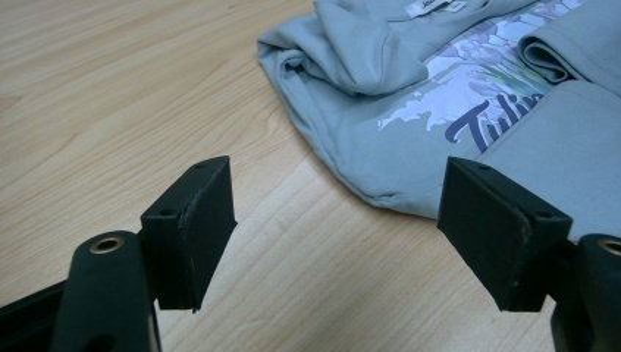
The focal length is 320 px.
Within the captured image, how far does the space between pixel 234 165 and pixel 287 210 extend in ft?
0.145

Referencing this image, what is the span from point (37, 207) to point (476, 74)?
28.4 cm

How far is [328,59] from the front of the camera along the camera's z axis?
20.3 cm

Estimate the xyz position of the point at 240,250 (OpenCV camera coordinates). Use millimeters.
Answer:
(-35, 37, 158)

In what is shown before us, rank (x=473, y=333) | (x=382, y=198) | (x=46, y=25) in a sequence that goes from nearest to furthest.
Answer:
(x=473, y=333) < (x=382, y=198) < (x=46, y=25)

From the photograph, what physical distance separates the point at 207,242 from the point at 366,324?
3.47 inches

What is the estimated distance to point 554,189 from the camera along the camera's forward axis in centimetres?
17.1

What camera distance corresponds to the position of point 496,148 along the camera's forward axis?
18.6cm

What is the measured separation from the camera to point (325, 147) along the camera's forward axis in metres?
0.182

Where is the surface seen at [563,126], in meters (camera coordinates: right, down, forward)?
(0.156, -0.030, 0.194)

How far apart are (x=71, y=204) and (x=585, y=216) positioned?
10.79 inches

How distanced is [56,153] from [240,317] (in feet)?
0.513

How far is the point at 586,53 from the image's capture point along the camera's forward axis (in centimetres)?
23.0

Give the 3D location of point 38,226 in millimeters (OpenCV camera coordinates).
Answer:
(-144, 27, 168)

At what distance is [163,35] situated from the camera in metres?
0.261

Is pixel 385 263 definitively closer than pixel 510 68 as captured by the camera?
Yes

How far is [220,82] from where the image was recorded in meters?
0.227

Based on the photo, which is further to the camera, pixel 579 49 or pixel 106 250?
pixel 579 49

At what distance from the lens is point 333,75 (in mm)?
202

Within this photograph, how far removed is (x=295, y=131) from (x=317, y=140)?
0.075 feet

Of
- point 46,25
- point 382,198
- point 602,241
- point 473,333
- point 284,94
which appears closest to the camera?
point 602,241

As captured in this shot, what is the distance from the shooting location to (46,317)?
61mm

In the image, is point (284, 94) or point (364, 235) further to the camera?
point (284, 94)
